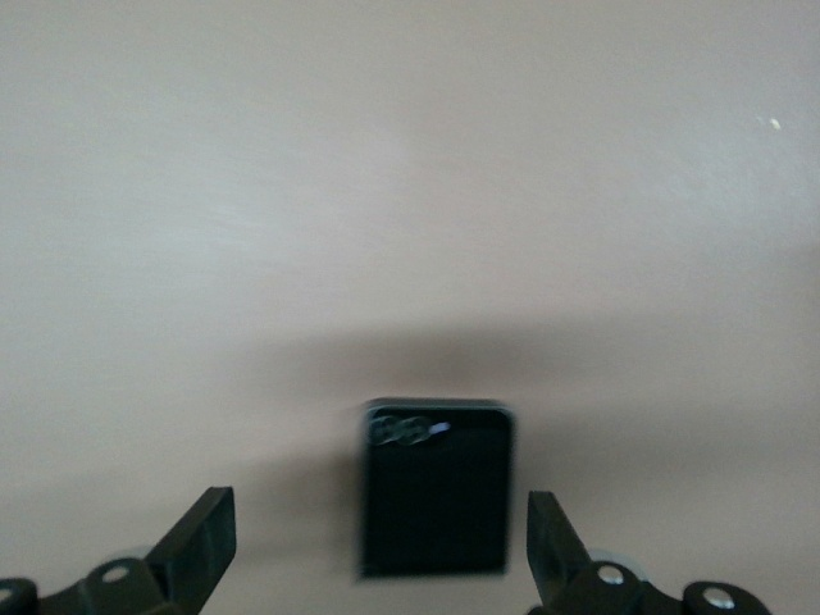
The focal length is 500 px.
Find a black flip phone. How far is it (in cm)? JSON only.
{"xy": [437, 473], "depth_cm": 22.7}
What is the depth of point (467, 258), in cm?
23.7
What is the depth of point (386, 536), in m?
0.23
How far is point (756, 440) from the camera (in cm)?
26.3
